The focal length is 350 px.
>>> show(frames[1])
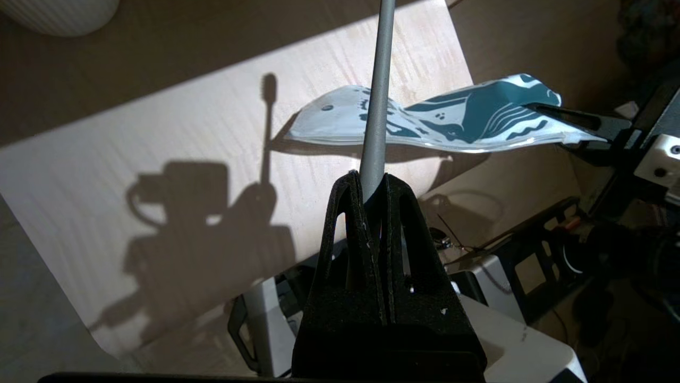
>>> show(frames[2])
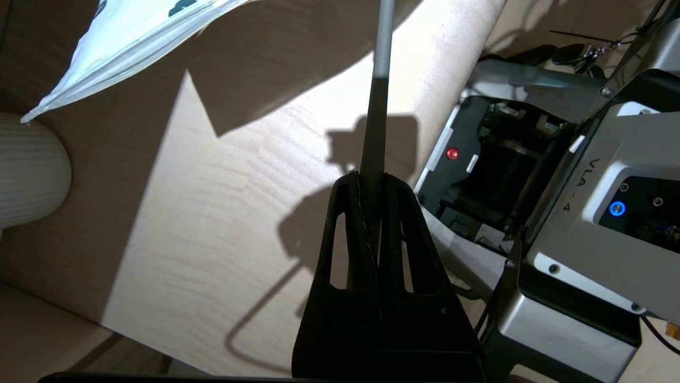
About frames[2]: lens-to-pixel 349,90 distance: 26.8 centimetres
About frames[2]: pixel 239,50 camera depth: 26.7 centimetres
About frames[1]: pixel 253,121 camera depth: 33.0 centimetres
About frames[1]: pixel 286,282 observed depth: 92.4 centimetres
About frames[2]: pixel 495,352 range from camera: 38.7 centimetres
